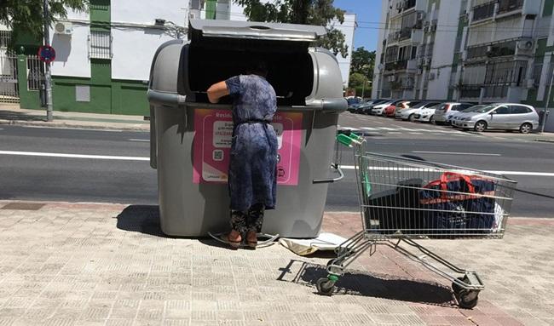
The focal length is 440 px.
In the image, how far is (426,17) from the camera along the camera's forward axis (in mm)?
49281

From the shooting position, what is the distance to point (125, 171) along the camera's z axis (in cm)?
859

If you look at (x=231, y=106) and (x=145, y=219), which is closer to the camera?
(x=231, y=106)

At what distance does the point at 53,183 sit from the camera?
23.9 feet

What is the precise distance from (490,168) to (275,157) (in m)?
8.96

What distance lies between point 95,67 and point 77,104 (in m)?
2.16

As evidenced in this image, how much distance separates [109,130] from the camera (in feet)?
53.1

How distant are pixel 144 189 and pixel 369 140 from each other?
11.4 metres

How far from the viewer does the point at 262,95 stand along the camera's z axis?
159 inches

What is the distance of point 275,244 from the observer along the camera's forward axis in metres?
4.62

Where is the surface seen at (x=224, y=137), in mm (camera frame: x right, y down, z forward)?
(-518, -253, 4320)

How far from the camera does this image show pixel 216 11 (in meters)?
28.0

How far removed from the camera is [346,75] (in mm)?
57094

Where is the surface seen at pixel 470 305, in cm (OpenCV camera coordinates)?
(158, 116, 356)

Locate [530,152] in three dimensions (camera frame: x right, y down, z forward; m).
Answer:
(8.98, -0.36, 15.49)

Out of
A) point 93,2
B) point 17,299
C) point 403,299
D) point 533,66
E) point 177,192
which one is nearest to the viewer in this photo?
point 17,299

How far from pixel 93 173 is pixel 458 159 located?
9846 millimetres

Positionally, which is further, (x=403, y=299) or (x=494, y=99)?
(x=494, y=99)

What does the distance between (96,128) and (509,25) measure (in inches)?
1270

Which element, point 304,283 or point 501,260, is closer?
point 304,283

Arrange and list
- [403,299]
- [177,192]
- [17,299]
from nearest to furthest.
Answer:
[17,299]
[403,299]
[177,192]

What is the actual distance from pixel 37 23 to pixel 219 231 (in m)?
15.4

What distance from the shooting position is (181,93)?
13.5ft
